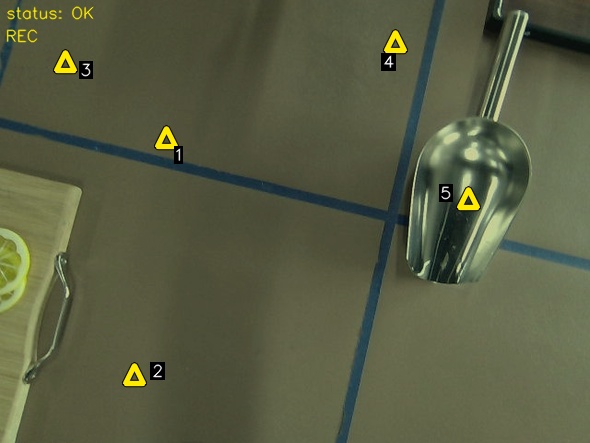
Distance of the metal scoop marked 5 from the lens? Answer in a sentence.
The depth of the metal scoop marked 5 is 373mm.
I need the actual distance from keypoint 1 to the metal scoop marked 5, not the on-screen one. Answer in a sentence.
The distance of keypoint 1 from the metal scoop marked 5 is about 284mm.
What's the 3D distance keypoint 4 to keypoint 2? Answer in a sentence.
Keypoint 2 lies at a distance from keypoint 4 of about 400mm.
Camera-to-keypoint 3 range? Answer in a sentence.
Keypoint 3 lies at roughly 413mm from the camera.
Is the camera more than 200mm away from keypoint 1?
Yep
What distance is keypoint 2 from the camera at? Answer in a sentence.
The estimated depth of keypoint 2 from the camera is 389mm.
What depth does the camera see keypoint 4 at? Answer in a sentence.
Seen from the camera, keypoint 4 lies at a depth of 417mm.
